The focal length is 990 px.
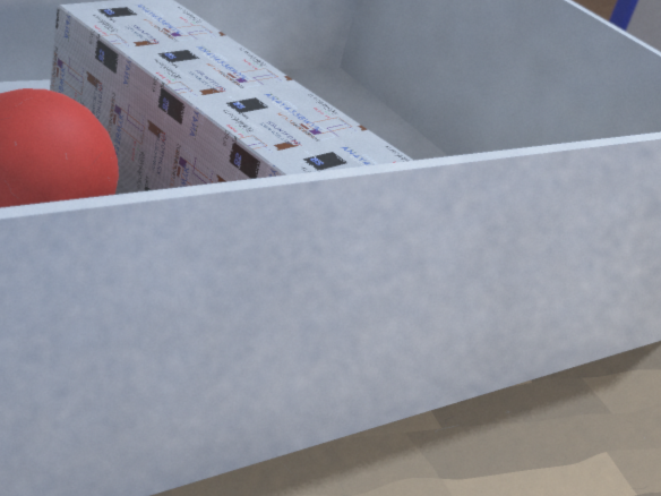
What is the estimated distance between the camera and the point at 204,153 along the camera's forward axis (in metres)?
0.420

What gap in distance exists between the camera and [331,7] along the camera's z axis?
0.642m

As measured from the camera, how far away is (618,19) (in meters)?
2.427

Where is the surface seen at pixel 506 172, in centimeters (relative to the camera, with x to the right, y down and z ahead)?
(6.0, -2.6, 34.0)

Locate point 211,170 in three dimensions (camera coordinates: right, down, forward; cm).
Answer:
(-5.1, -3.3, 41.9)

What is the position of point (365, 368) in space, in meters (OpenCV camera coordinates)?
(0.012, 0.044, 0.361)

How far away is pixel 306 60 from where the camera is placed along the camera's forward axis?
0.656 m

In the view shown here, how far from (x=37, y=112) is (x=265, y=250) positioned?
0.142m

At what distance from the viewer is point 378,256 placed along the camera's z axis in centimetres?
32.7

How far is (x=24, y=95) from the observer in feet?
1.288

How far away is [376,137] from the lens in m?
0.433

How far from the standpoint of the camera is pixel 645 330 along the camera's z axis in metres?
0.474

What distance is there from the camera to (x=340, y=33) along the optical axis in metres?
0.659
